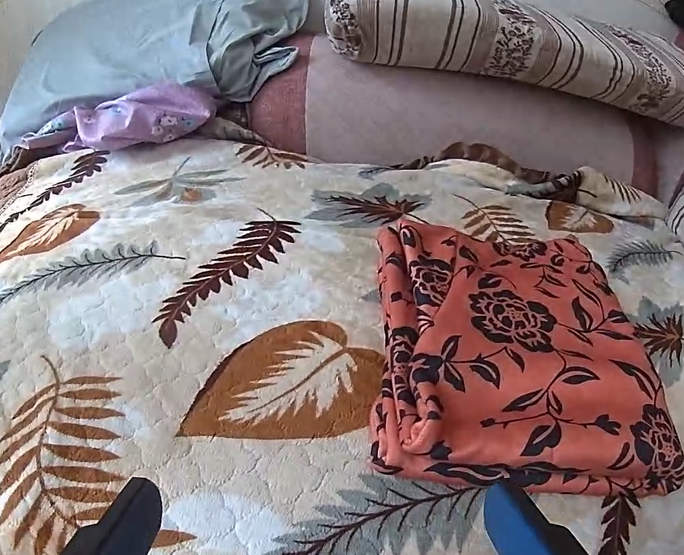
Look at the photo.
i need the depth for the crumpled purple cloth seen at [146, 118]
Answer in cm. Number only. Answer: 55.2
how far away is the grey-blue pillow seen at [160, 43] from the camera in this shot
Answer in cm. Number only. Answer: 60.9
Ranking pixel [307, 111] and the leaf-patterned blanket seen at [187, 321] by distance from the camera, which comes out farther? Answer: pixel [307, 111]
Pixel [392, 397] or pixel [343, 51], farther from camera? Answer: pixel [343, 51]
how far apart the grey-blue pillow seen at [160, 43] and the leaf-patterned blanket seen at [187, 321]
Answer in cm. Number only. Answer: 57.5
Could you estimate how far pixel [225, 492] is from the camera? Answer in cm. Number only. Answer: 21.0
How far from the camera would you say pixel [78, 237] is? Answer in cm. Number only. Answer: 42.8
